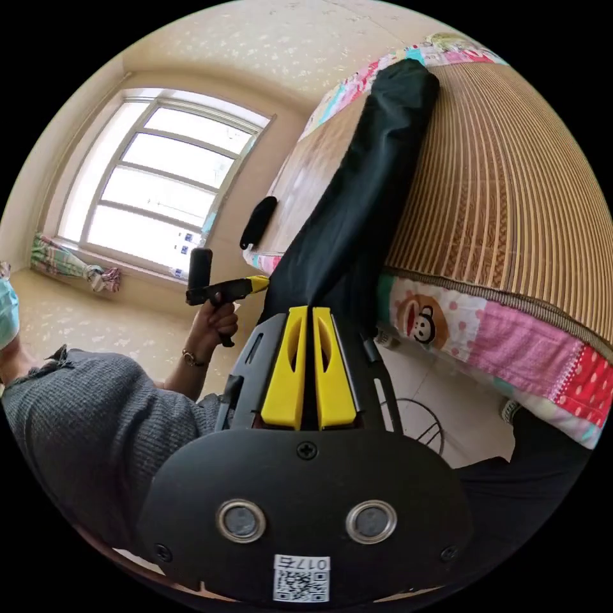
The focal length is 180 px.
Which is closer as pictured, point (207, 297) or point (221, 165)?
point (207, 297)

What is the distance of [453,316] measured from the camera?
0.132m

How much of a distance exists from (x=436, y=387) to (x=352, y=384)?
0.724 metres

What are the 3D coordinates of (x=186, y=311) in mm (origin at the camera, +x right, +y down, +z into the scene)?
(-1053, -11, 1358)

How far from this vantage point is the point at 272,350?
0.085 m

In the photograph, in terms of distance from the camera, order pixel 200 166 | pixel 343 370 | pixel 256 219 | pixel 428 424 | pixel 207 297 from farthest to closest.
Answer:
1. pixel 200 166
2. pixel 256 219
3. pixel 428 424
4. pixel 207 297
5. pixel 343 370

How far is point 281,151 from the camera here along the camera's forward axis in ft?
3.776

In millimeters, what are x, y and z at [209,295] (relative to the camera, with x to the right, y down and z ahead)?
(-176, -30, 292)

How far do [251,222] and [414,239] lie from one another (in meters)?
0.759

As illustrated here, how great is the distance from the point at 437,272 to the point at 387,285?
61 millimetres

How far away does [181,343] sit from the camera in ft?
3.459

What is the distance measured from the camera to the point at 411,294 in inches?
6.78

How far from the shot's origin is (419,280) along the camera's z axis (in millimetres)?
164

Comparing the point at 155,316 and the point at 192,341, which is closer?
the point at 192,341

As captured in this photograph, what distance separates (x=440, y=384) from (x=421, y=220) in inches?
25.64

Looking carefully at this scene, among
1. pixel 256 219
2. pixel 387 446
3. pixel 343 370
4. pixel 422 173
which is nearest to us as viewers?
pixel 387 446

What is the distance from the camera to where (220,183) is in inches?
47.64

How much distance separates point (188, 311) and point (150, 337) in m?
0.487

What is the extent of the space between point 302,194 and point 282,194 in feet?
0.823

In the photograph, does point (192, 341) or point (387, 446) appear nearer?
point (387, 446)

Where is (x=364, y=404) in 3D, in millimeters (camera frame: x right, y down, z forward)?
(22, 35, 62)

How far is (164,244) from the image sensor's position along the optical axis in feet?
3.852

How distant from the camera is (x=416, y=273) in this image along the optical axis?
168 mm
